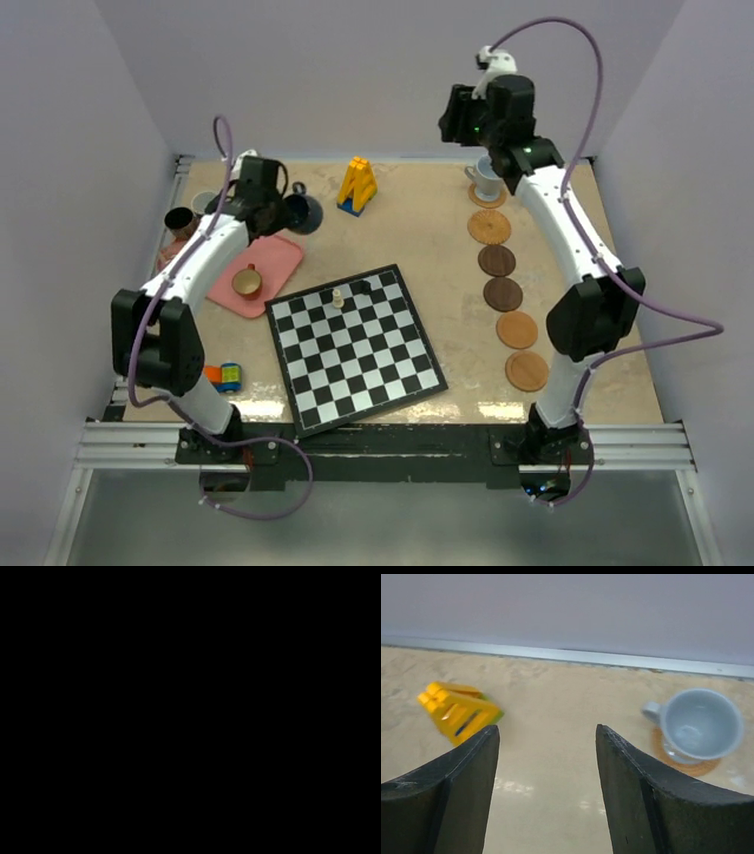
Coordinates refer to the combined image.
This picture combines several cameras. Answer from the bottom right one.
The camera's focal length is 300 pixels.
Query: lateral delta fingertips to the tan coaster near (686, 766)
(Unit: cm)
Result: 19.6 cm to the right.
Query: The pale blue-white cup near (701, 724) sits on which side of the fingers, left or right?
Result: Right.
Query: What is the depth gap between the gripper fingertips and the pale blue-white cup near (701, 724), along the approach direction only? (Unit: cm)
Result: 14.2 cm.
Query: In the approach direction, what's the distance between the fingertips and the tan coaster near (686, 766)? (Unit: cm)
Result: 10.9 cm.
